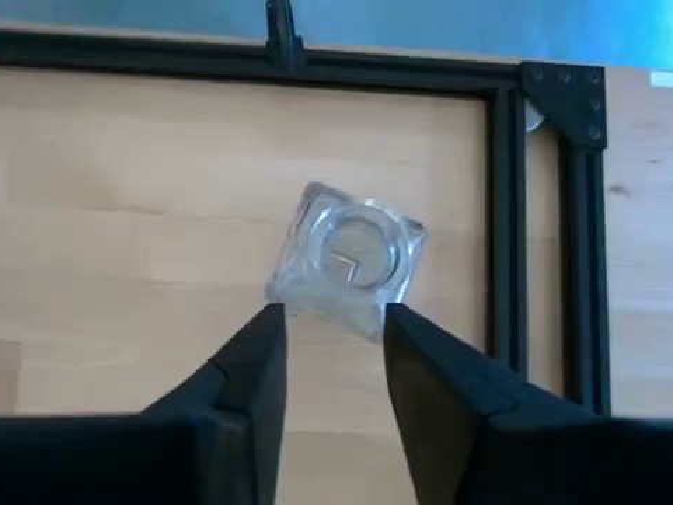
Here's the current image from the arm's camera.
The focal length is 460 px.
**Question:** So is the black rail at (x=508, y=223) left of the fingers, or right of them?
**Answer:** right

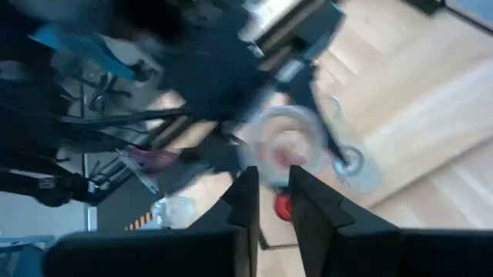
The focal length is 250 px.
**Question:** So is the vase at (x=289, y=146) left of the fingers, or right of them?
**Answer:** right

